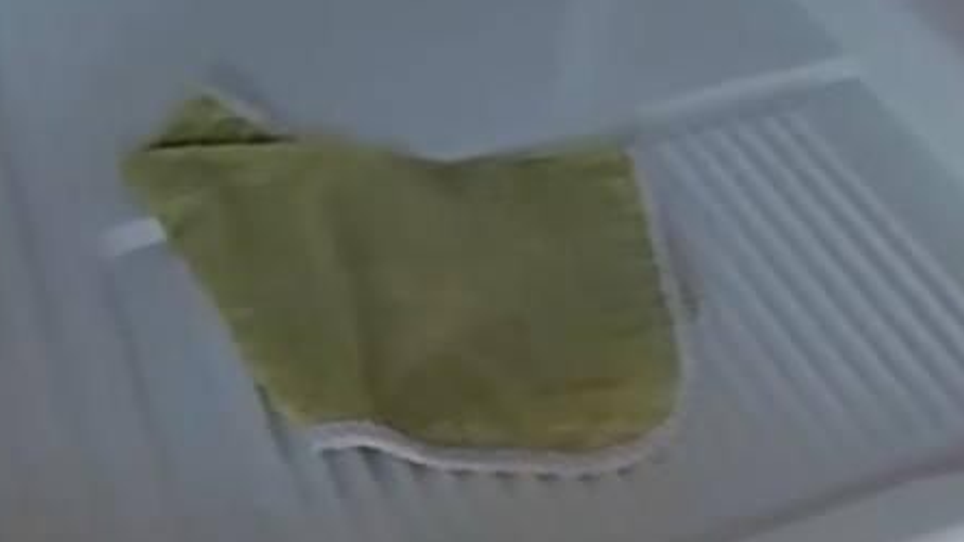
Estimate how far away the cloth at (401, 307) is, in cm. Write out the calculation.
Edge pixels: (169, 246), (684, 304)
Real size ≈ 22.3 cm
Size in pixels = sqrt((684 - 169)^2 + (304 - 246)^2) = 518 px
Focal length ≈ 1410 px
Distance from the camera = focal length * real size / size in pixels = 1410 * 22.3 / 518 = 60.7 cm
